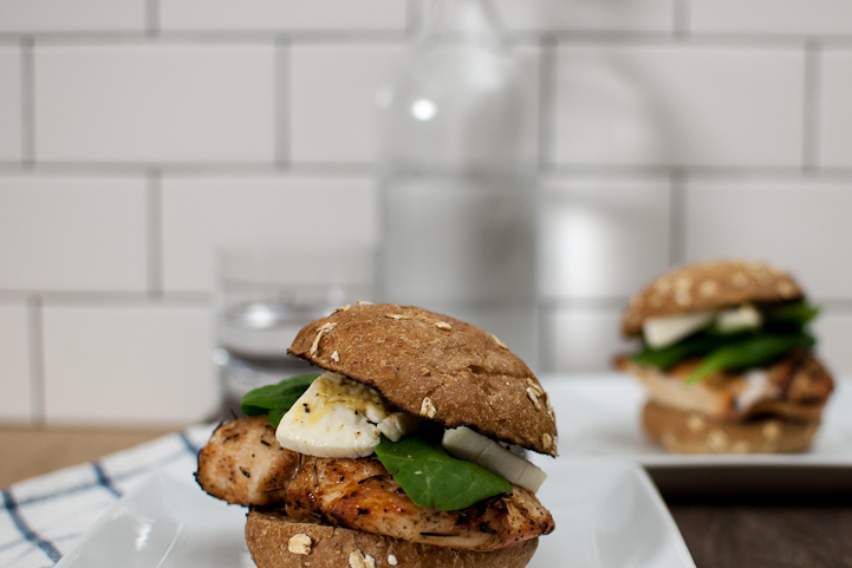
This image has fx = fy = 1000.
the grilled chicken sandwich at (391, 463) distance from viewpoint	328 millimetres.
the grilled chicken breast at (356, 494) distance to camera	331 millimetres.
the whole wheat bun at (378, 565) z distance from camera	331 millimetres.
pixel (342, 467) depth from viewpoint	342 millimetres.
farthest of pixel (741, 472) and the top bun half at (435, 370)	Pixel (741, 472).
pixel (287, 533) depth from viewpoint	338 millimetres.
